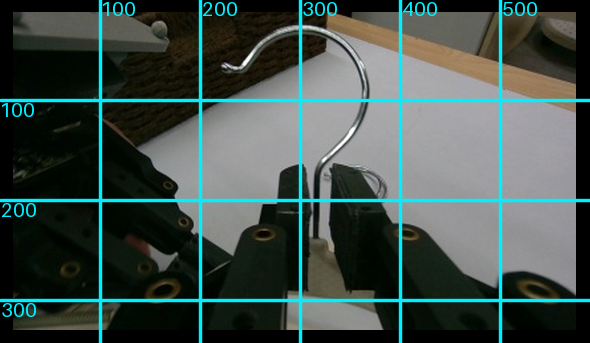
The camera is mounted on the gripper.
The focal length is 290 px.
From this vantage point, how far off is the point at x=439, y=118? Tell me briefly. About 0.309 metres from the camera.
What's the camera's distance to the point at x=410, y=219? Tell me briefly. Roughly 0.231 metres.
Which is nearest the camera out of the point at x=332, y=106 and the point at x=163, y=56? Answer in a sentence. It's the point at x=163, y=56.
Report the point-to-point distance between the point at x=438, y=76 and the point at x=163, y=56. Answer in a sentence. My estimate is 0.322 metres.
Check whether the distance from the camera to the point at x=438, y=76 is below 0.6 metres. yes
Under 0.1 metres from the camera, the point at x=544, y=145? no
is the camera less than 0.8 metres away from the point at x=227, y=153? yes
